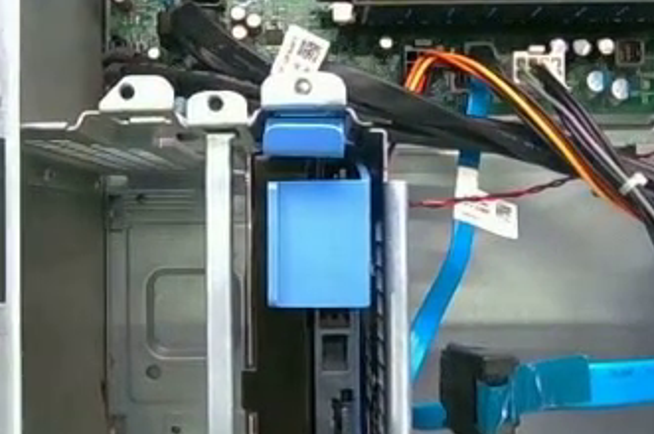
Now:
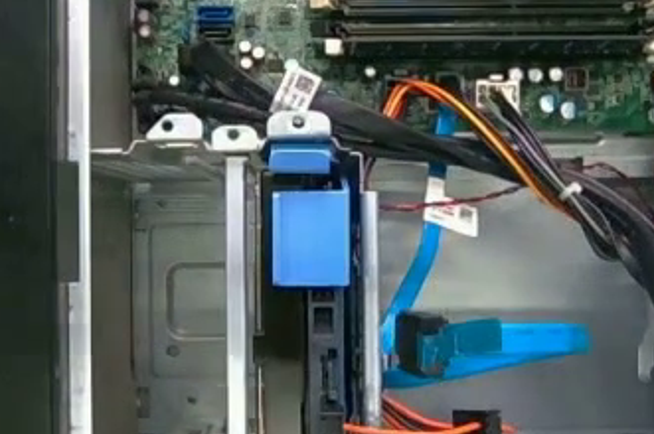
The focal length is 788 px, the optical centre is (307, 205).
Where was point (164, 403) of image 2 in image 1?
[144, 433]
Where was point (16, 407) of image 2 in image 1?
out of view
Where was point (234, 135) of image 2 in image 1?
[216, 104]
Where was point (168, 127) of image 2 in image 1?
[129, 93]
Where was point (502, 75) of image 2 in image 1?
[544, 47]
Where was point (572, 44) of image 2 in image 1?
[625, 9]
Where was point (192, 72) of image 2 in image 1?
[174, 41]
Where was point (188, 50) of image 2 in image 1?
[169, 14]
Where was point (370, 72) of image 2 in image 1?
[386, 43]
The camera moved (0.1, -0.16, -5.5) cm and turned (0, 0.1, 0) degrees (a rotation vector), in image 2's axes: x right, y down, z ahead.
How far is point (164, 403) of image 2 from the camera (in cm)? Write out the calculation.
Match in image 1: (144, 433)
Lens distortion: small
Without the rotation = (144, 433) rotated by (0, -0.1, 0) degrees = (143, 433)
Parallax in y = 433 - 403 = 30 px
Pixels from centre = 433 - 205 = 228 px
Depth = (focal length * move down - pixels from centre * move ahead) / parallax = (788 * (-0.16) - 228 * (-5.5)) / 30 = (-126.08 - (-1254)) / 30 = 1127.92 / 30 = 37.6 cm
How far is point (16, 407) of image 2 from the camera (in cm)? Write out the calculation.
Match in image 1: out of view, so can't triangulate
Depth ~ 20.1 cm
